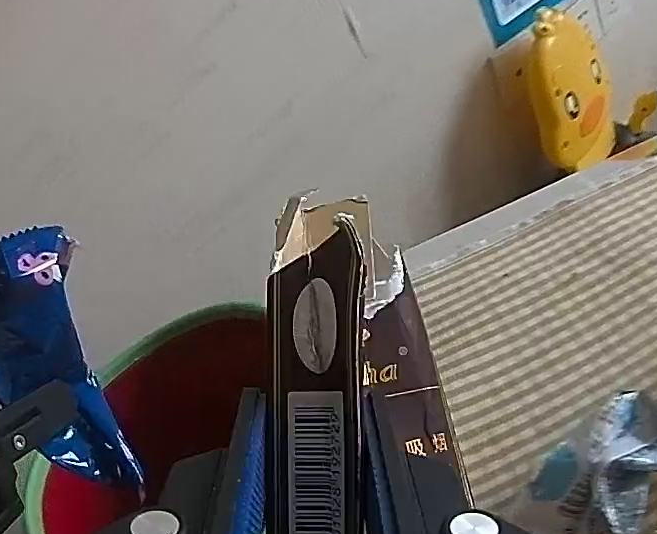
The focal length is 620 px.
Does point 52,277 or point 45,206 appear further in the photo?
point 45,206

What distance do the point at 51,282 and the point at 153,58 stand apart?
412mm

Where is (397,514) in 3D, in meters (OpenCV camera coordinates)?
(0.010, 0.035, 0.083)

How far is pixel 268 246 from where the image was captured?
69.3 centimetres

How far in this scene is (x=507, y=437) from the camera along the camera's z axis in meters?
0.322

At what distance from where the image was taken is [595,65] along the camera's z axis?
30.89 inches

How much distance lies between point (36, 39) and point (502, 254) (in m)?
0.428

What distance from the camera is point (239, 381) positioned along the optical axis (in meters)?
0.486

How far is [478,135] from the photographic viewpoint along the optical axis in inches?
31.72

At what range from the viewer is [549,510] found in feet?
0.856

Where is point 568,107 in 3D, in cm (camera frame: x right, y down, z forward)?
(31.7, -20.9, 74.9)

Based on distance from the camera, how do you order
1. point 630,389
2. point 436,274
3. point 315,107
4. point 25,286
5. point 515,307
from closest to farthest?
1. point 25,286
2. point 630,389
3. point 515,307
4. point 436,274
5. point 315,107

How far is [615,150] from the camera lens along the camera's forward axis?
2.862 ft

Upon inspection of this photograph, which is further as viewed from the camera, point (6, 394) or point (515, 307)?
point (515, 307)

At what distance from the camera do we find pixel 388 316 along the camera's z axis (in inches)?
5.28

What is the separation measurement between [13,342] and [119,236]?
0.417 metres

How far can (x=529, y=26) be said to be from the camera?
0.787m

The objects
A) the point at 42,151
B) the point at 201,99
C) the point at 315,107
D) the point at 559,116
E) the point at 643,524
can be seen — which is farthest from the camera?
the point at 559,116

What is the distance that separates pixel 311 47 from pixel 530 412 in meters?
0.454

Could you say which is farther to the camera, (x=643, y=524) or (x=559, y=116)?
(x=559, y=116)

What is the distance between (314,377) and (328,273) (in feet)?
0.068

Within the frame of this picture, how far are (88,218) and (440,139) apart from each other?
44.7 centimetres

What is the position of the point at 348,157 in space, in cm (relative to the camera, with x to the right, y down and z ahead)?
(2.3, -12.7, 70.6)
